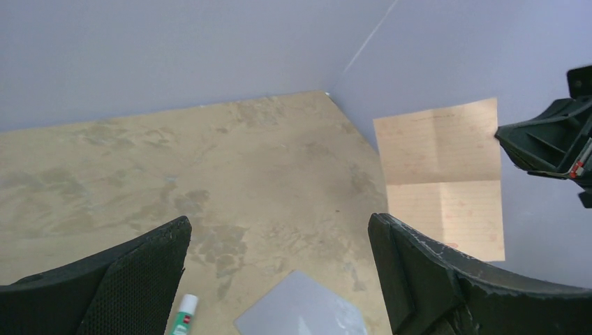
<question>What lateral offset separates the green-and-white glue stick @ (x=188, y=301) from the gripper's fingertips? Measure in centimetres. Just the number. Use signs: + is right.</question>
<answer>-13.0</answer>
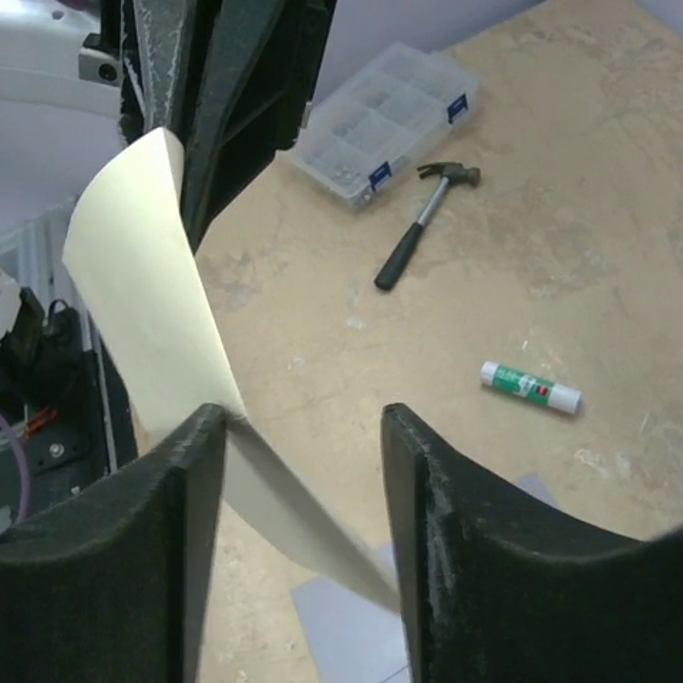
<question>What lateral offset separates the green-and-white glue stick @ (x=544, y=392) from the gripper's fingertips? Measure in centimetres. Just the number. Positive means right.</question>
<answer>19.3</answer>
